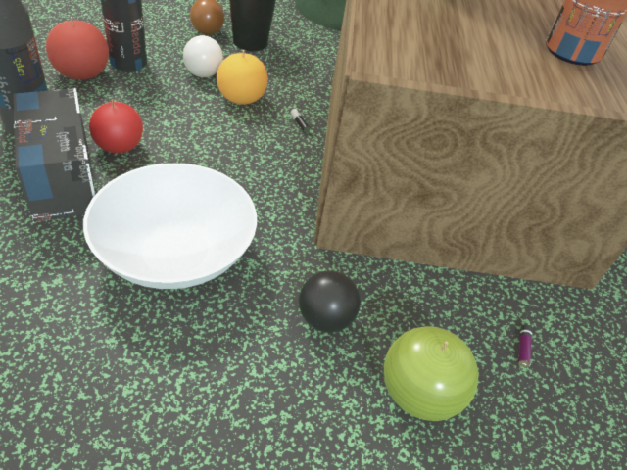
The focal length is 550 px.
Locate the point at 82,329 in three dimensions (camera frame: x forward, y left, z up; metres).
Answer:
(0.484, 0.206, -0.084)

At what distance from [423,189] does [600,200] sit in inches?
6.27

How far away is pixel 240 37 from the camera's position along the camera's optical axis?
854mm

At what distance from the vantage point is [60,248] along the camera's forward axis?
1.784ft

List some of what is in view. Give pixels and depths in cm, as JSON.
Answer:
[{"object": "ball", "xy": [329, 302], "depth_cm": 47.8}, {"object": "battery", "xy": [525, 346], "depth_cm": 52.3}]

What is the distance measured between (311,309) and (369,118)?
0.173 metres

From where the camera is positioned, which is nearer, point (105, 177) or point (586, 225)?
point (586, 225)

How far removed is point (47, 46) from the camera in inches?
27.97

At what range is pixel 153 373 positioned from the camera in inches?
18.25

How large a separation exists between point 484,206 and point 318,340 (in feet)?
0.664

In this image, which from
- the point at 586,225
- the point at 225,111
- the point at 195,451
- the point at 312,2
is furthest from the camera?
the point at 312,2

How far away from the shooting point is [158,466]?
41.1cm

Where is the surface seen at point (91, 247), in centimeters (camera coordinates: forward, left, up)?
(48.6, 19.9, -1.1)

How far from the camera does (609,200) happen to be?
513mm

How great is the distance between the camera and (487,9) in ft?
1.908

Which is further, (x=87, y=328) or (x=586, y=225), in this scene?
(x=586, y=225)

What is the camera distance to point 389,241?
0.574 m

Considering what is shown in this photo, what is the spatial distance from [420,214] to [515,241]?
102mm
